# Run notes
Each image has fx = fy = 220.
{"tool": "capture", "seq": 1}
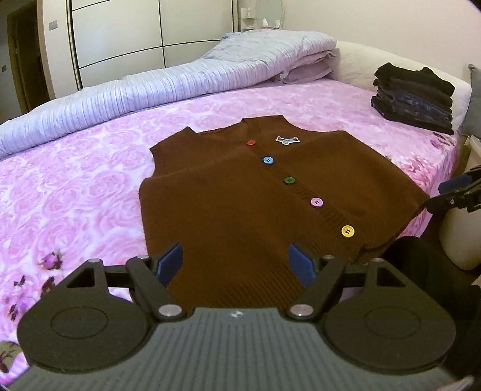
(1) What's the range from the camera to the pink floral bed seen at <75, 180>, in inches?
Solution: 16.3in
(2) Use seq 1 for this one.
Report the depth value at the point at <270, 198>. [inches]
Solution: 12.6in
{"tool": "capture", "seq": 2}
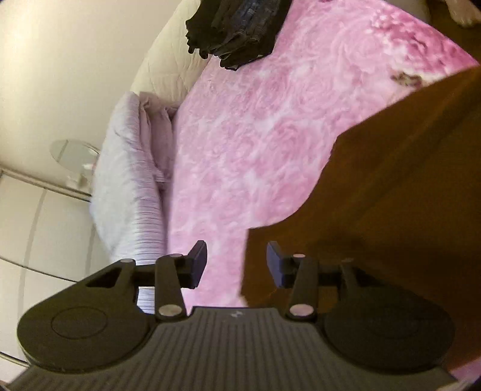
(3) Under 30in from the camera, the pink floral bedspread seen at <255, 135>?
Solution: yes
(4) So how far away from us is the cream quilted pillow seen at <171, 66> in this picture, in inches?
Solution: 32.5in
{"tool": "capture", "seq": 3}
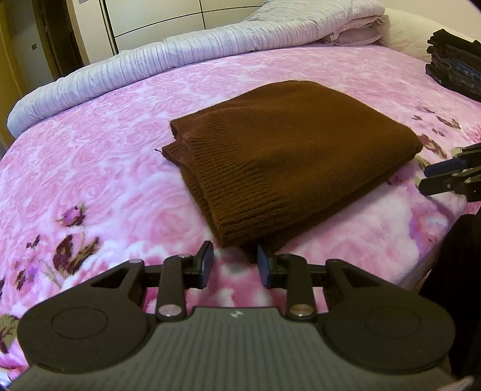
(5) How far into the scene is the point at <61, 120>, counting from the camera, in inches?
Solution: 22.9in
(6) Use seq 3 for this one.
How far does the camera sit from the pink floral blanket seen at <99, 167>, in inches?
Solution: 11.5in
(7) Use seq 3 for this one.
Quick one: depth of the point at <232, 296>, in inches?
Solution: 5.7in
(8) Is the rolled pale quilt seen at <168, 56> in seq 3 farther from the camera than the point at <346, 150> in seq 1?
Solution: yes
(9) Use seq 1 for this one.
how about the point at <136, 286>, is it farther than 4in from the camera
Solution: no
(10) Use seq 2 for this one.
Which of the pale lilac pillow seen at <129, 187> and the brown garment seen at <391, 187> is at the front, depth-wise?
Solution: the brown garment
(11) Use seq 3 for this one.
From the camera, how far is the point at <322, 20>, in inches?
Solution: 28.1in
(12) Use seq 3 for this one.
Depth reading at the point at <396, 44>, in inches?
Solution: 30.9in
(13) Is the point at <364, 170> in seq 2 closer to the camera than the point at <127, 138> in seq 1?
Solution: yes
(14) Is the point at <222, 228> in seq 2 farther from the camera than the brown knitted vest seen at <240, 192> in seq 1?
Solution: yes
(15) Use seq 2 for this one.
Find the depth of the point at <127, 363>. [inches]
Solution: 1.5in
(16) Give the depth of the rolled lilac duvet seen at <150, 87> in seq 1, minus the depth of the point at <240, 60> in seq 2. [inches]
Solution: 9.0in
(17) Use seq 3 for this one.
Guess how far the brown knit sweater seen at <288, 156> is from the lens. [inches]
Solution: 7.0in
